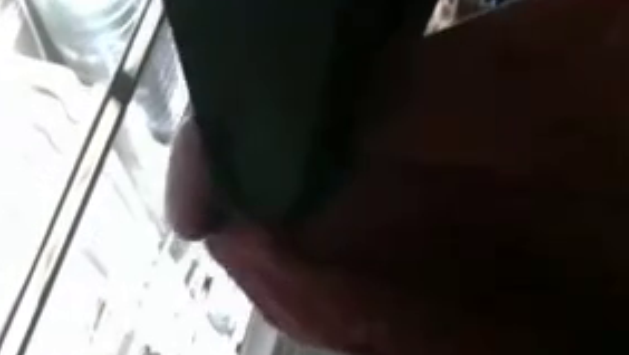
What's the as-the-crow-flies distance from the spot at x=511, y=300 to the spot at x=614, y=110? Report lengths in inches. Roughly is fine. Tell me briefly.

The straight-line distance between the spot at x=511, y=300 and the spot at x=614, y=110 is 1 in.

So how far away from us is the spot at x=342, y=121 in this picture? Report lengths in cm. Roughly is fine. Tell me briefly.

Relative to the camera, the spot at x=342, y=121 sits at a depth of 9 cm.

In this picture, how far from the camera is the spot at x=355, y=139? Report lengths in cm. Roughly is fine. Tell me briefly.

The spot at x=355, y=139 appears at a camera distance of 9 cm.

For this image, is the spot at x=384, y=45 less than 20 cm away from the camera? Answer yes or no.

yes

